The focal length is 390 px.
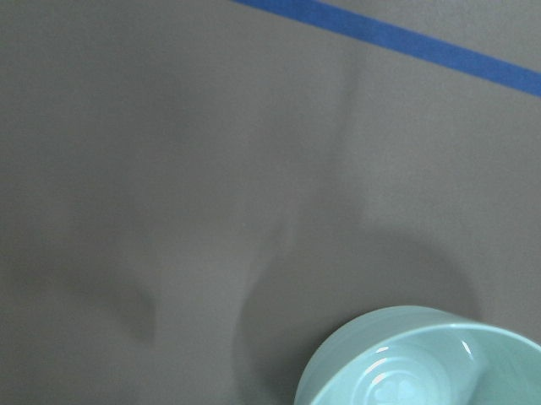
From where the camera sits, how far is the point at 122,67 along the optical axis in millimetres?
150

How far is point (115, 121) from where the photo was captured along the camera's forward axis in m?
0.153

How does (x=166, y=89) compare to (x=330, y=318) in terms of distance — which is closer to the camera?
(x=166, y=89)

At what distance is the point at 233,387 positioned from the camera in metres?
0.173

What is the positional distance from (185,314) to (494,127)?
15.2 cm

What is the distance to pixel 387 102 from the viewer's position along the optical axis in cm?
16.1

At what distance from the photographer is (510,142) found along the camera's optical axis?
167 mm

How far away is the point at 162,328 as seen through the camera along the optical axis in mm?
165

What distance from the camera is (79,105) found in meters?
0.151

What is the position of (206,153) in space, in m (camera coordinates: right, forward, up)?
(-0.026, 0.157, 0.021)

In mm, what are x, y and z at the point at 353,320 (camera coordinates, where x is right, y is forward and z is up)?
(36, 172, -51)

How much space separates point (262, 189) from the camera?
161 mm

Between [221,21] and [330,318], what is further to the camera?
[330,318]

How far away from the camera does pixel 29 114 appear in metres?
0.150

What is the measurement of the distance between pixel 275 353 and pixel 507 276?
109 mm

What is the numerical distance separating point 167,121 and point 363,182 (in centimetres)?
8.3

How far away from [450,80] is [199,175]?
0.110 metres

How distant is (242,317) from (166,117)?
0.088 meters

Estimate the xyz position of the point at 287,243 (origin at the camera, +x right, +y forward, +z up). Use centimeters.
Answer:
(0.7, 16.5, -1.6)

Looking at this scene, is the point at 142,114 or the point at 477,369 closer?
the point at 142,114

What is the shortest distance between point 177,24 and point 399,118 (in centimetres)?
9.5
